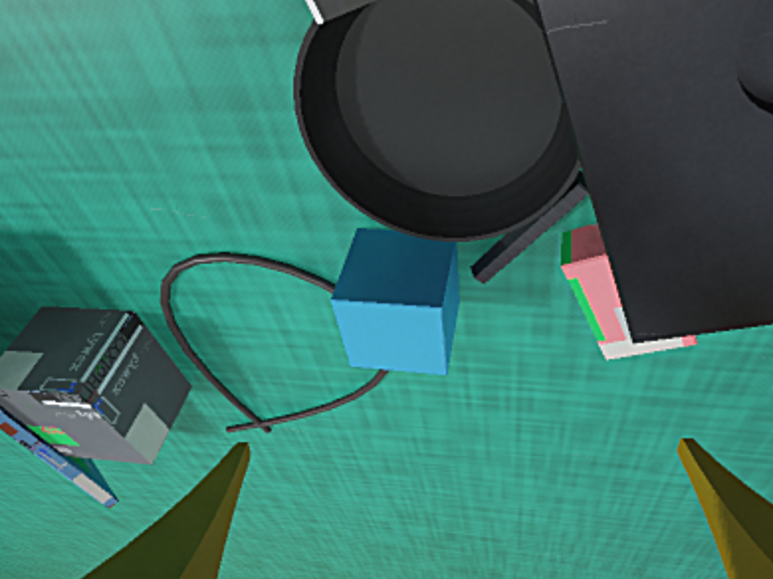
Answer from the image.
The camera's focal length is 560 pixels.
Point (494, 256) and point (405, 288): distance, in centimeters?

Approx. 3.4 centimeters.

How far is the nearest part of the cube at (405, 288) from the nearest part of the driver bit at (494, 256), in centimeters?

Approx. 0.5 centimeters.

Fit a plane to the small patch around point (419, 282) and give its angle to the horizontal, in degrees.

Approx. 90°.

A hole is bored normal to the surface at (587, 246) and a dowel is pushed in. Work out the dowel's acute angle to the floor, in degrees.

Approx. 0°.

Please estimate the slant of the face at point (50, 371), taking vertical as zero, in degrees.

Approx. 0°.

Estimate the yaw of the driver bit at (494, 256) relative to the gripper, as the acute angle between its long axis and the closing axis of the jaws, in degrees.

Approx. 57°.

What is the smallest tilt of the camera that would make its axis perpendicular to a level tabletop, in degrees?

Approx. 48°.

